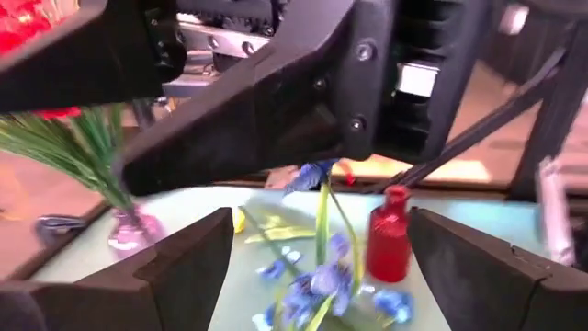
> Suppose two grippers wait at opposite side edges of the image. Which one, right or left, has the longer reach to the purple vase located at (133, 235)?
Right
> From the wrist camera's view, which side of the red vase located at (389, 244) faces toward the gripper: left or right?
Left
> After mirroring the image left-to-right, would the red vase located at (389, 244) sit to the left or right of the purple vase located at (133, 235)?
Left
